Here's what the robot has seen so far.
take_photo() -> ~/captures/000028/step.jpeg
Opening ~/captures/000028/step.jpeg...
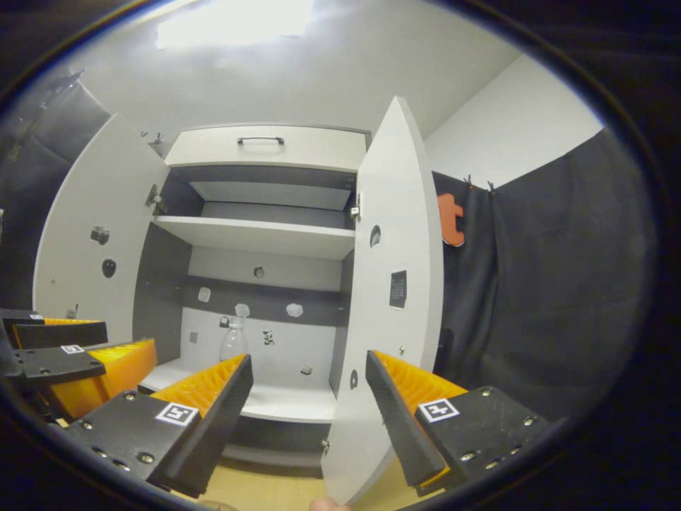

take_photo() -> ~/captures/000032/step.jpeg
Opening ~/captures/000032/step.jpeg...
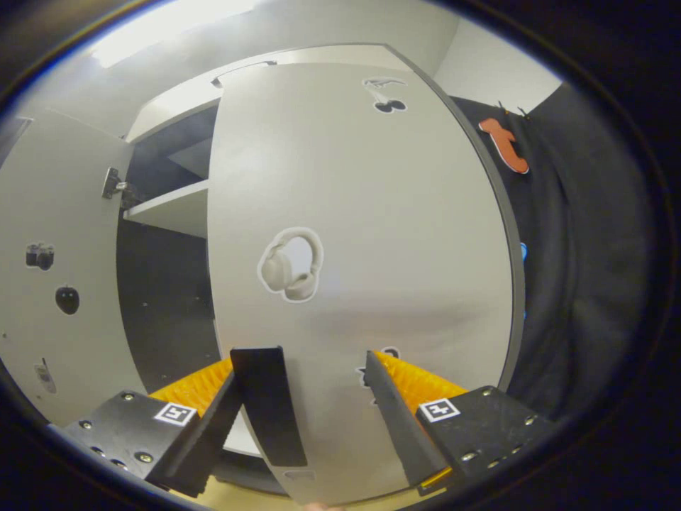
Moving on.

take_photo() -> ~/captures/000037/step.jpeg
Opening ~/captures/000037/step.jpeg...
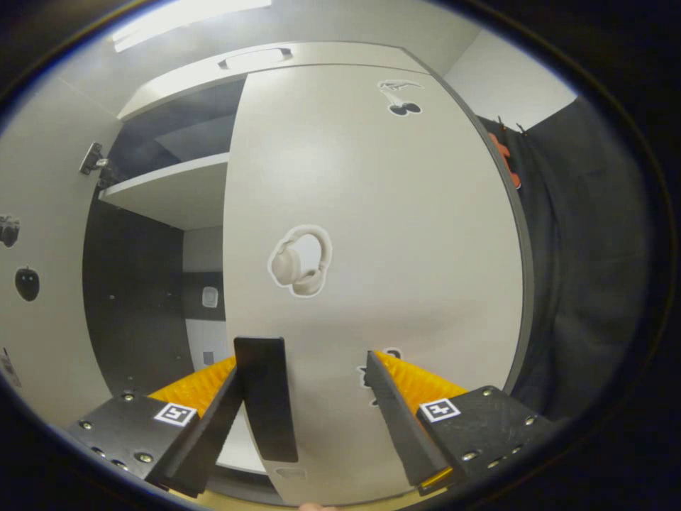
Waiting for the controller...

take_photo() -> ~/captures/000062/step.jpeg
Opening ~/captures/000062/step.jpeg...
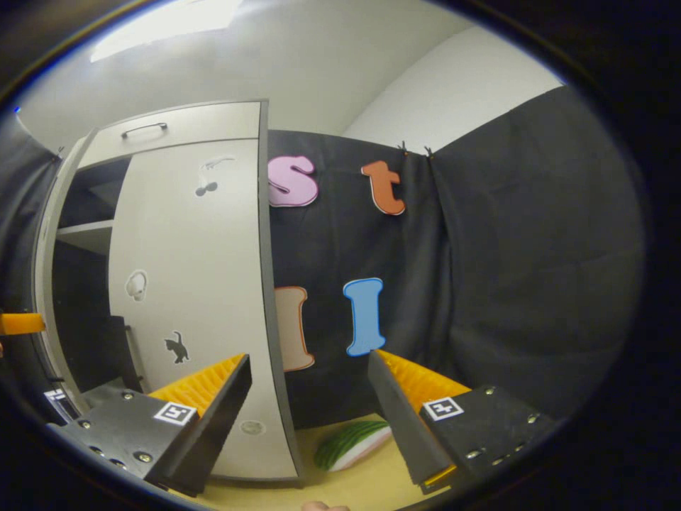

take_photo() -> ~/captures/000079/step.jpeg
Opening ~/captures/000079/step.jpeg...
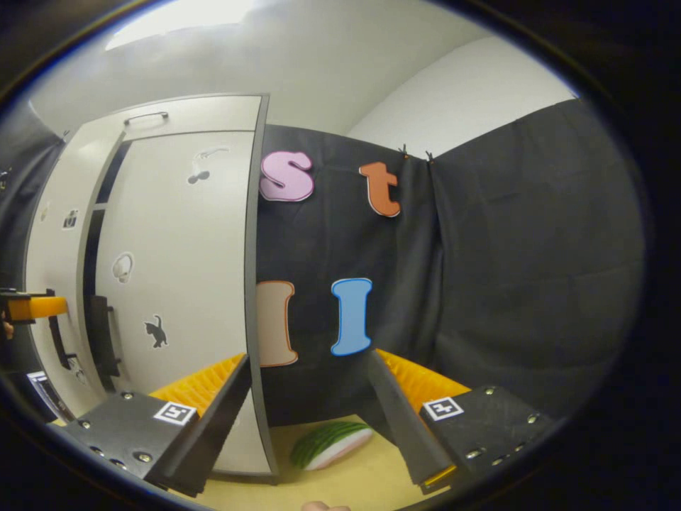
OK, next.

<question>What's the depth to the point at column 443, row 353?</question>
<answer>~0.806 m.</answer>
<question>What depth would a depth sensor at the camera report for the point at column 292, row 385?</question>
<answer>~0.646 m.</answer>
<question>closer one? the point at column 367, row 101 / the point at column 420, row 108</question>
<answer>The point at column 420, row 108.</answer>
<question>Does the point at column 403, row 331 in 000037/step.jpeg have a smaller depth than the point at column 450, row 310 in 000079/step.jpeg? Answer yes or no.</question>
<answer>Yes.</answer>
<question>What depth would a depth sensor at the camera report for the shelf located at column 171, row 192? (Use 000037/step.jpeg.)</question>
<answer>~0.231 m.</answer>
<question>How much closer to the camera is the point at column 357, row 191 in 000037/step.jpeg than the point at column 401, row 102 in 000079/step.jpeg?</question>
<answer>1.132 m.</answer>
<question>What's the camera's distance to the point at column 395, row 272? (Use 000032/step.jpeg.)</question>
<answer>~0.164 m.</answer>
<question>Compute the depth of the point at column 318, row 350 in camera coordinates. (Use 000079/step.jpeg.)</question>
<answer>~0.700 m.</answer>
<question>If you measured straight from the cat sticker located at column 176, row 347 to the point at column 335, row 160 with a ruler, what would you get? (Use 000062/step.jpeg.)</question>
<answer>~0.832 m.</answer>
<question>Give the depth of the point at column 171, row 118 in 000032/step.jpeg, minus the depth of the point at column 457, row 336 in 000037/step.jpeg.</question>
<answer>0.060 m.</answer>
